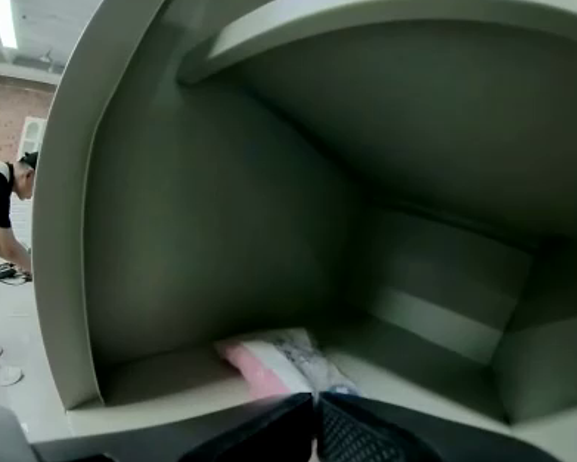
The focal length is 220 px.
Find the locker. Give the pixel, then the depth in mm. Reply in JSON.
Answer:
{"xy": [285, 248], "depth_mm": 235}

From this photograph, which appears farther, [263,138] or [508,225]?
[508,225]

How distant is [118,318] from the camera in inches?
4.77

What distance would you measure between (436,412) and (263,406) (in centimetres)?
17.5

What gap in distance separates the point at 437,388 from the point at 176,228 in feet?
0.947

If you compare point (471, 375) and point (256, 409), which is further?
point (471, 375)

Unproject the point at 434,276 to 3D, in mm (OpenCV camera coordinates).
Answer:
(235, 65, 309)

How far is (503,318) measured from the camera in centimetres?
23.0

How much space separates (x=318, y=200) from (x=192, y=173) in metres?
0.148

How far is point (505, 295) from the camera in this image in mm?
235

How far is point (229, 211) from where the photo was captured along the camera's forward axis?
0.173 m

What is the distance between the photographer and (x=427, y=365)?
0.705ft

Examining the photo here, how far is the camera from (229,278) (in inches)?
7.30

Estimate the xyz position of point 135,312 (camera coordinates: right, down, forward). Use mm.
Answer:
(-104, 49, 129)

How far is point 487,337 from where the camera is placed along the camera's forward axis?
238 millimetres

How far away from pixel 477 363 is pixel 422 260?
0.632 ft

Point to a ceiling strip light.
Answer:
(2, 15)

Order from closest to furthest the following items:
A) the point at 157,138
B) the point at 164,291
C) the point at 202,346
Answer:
the point at 157,138 < the point at 164,291 < the point at 202,346

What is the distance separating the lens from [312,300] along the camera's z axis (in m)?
0.305
